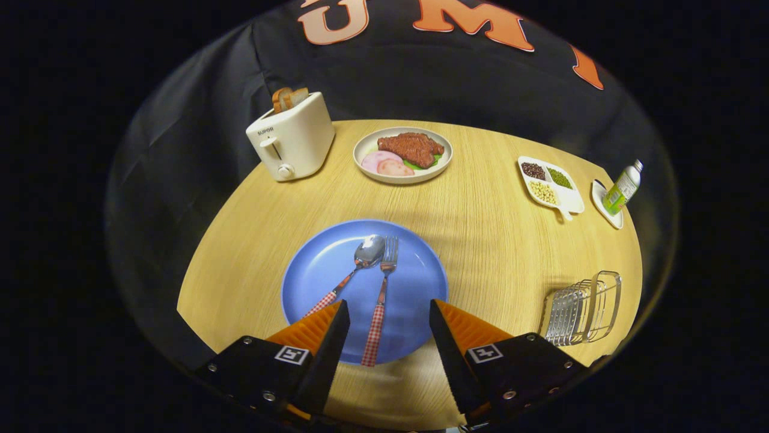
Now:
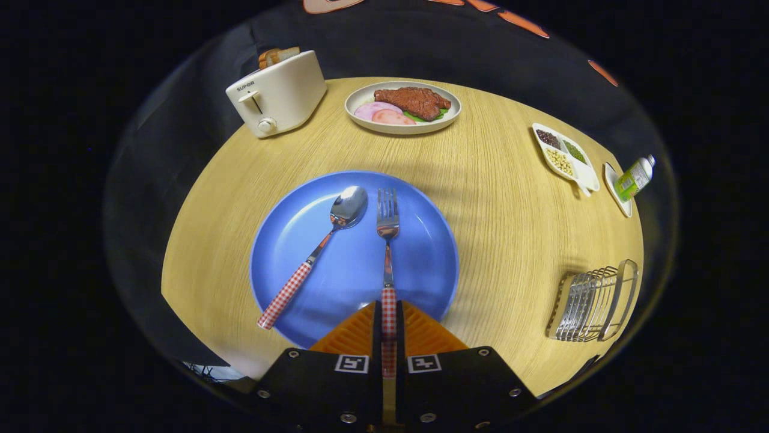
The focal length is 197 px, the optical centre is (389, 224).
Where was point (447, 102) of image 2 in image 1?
[441, 147]
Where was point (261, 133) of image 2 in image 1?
[280, 177]
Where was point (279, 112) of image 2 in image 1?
[296, 158]
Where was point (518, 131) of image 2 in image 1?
[504, 167]
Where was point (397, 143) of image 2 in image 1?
[399, 191]
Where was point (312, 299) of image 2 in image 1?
hidden
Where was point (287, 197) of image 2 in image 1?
[312, 240]
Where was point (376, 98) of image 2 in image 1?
[379, 147]
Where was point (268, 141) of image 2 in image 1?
[286, 185]
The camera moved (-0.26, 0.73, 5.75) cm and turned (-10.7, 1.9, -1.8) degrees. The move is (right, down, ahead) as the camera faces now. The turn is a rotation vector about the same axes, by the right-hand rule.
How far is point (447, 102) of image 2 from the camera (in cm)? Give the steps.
Same point in image 1: (441, 147)
Lens distortion: too large to triangulate
Depth ≈ 28.0 cm
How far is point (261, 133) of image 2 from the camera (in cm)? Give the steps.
Same point in image 1: (280, 177)
Lens distortion: too large to triangulate
Depth ≈ 26.8 cm
